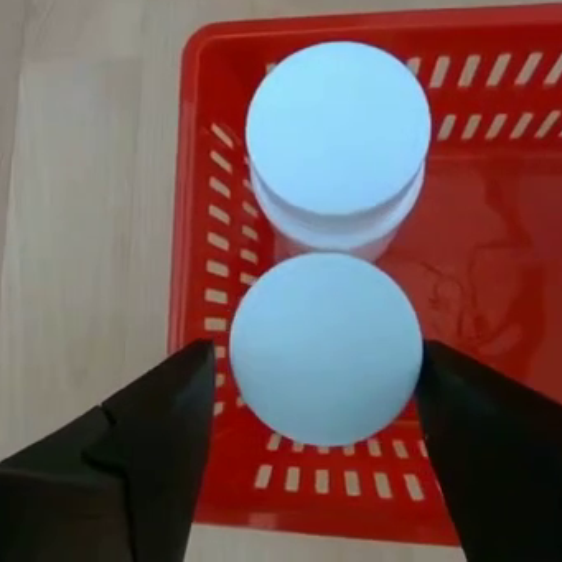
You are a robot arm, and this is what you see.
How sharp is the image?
Slightly soft and low-resolution
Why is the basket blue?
The basket isn't blue; it's red.
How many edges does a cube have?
A cube has twelve edges.
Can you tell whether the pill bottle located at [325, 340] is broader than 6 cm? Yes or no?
No.
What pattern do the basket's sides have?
The sides have rows of small elongated slots.
